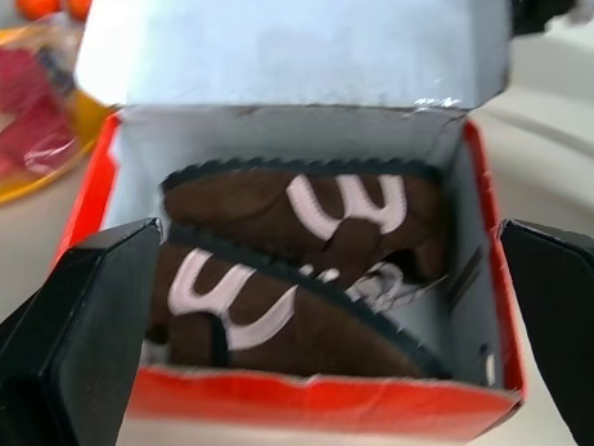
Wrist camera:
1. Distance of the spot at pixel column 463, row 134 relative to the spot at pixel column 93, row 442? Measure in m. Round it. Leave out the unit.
0.24
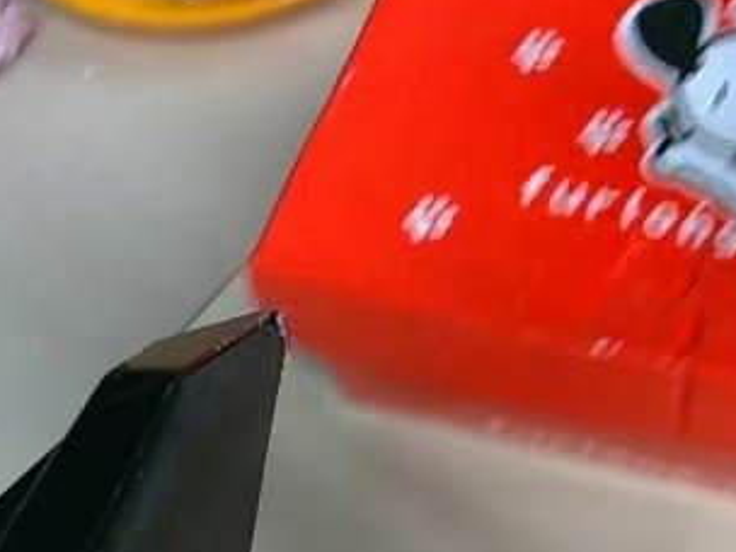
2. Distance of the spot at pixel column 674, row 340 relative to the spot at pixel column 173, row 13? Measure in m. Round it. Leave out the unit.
0.25
